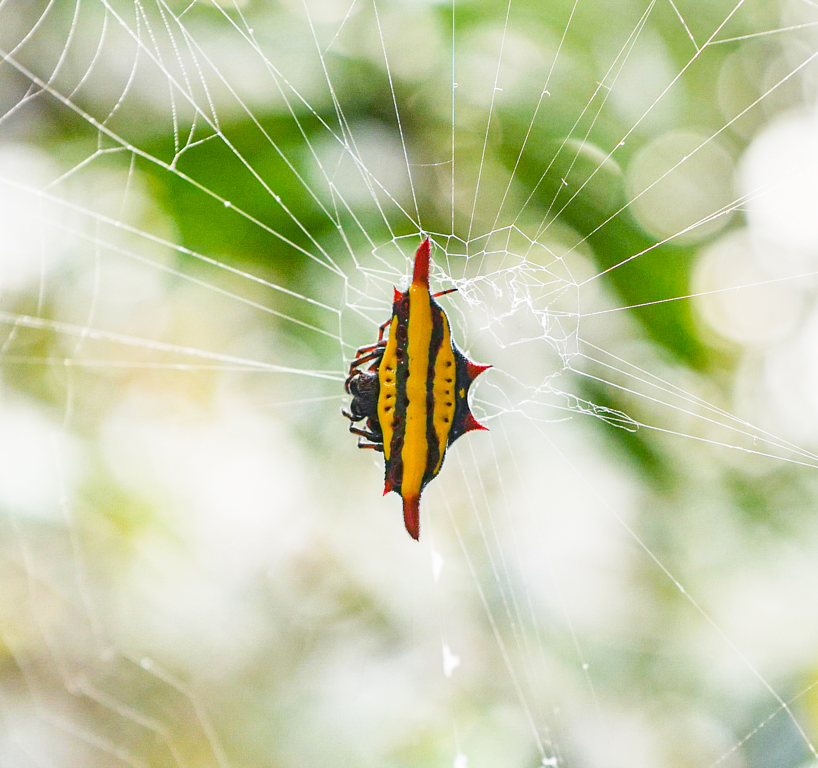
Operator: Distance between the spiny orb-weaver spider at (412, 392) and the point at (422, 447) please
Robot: 0.3 cm
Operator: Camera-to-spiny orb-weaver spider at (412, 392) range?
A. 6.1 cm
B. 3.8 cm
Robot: B
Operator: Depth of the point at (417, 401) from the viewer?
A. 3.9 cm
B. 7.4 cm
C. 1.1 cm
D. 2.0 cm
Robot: A
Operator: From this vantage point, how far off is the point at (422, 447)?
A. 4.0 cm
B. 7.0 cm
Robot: A
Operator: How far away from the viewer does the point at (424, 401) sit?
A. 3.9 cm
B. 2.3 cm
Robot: A
